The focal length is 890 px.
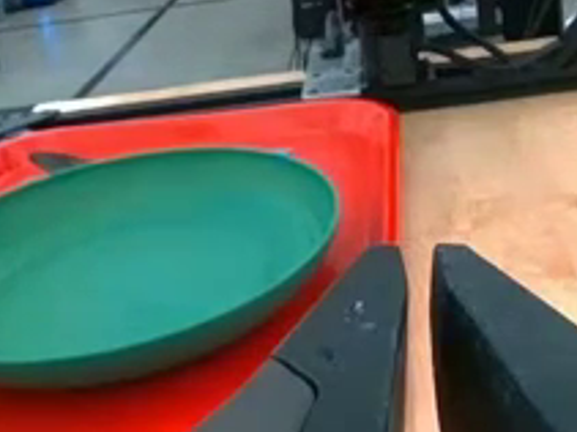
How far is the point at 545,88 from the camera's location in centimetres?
72.9

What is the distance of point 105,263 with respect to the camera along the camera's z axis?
1.817ft

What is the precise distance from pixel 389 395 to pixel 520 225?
47.3 cm

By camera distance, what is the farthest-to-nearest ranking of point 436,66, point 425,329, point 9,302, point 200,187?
point 436,66 > point 200,187 > point 9,302 > point 425,329

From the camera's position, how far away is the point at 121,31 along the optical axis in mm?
5020

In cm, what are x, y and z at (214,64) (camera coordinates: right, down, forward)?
(-33.3, -69.6, 402.9)

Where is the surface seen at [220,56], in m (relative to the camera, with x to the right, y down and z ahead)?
(-0.315, -0.750, 4.116)

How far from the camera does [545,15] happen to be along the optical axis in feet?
3.305

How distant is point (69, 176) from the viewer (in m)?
0.610

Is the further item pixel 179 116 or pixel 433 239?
pixel 179 116

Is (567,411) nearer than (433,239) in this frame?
Yes

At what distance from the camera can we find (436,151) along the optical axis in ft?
2.141

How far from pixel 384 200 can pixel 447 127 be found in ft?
0.591

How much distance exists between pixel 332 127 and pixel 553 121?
0.176 meters

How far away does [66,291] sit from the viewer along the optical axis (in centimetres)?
53.2

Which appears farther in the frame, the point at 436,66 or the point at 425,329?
the point at 436,66

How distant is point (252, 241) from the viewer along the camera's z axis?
540mm

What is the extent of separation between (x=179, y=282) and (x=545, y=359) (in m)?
0.451

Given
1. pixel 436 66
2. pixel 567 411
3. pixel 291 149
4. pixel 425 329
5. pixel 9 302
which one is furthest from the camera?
pixel 436 66

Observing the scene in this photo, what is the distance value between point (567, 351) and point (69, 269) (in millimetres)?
502

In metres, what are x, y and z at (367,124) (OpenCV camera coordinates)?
(0.064, -0.074, 0.704)

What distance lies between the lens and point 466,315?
8.5 cm
